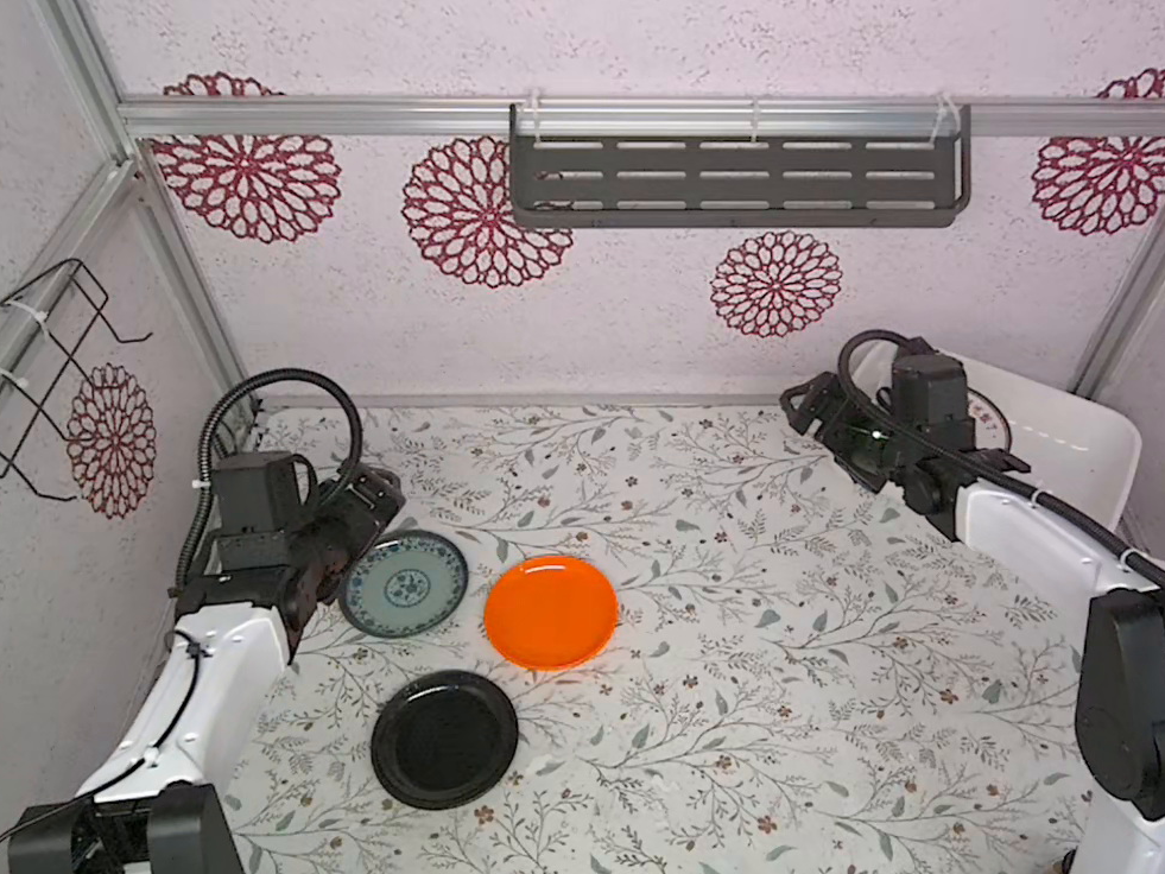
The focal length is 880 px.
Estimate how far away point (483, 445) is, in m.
1.199
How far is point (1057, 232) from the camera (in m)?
1.093
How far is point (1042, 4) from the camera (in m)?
0.885
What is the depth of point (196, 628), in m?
0.578
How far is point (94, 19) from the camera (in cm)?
89.0
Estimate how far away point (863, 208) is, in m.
0.959
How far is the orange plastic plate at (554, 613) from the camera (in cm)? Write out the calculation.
Real size ≈ 16.0 cm
Edge pixels: (486, 613), (621, 613)
Apparent size = 621 - 486 = 135 px
Depth = focal length × real size / apparent size = 880 × 16.0 / 135 = 104.3 cm
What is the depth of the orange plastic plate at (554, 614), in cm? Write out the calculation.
Real size ≈ 14.1 cm
Edge pixels: (554, 555), (554, 672)
Apparent size = 672 - 555 = 117 px
Depth = focal length × real size / apparent size = 880 × 14.1 / 117 = 106.1 cm
